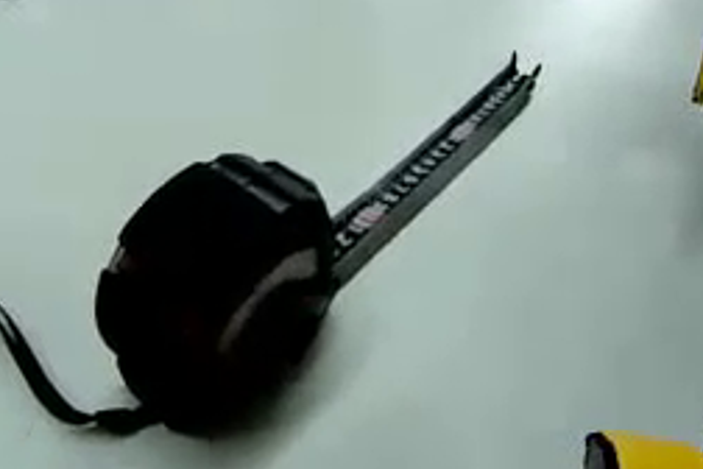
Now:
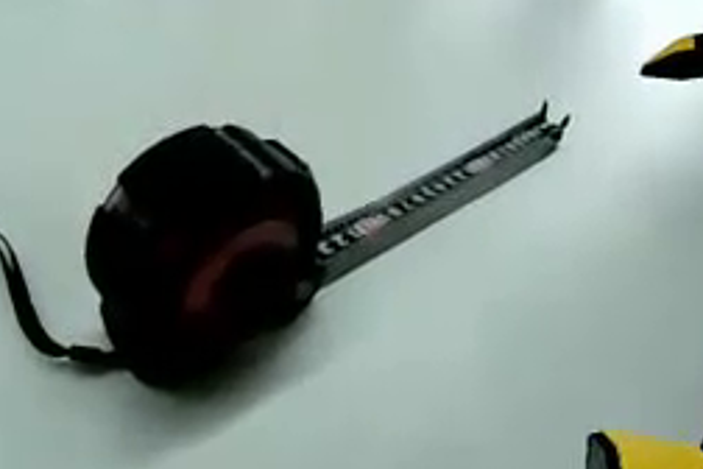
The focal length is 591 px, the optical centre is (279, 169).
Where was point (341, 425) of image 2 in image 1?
[383, 434]
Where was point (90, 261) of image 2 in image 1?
[101, 322]
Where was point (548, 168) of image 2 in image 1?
[525, 121]
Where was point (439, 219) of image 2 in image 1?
[434, 196]
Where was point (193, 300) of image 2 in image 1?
[224, 353]
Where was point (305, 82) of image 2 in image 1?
[266, 67]
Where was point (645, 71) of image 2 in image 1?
moved
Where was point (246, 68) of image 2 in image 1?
[203, 61]
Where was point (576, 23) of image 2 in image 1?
out of view
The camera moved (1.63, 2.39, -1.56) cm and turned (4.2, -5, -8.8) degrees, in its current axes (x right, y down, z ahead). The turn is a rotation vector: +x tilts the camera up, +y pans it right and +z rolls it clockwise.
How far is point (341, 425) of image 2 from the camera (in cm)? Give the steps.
In image 1: (383, 434)
Lens distortion: too large to triangulate
Estimated depth ≈ 21.0 cm
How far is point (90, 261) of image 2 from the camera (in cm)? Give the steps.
In image 1: (101, 322)
Lens distortion: too large to triangulate
Estimated depth ≈ 19.3 cm
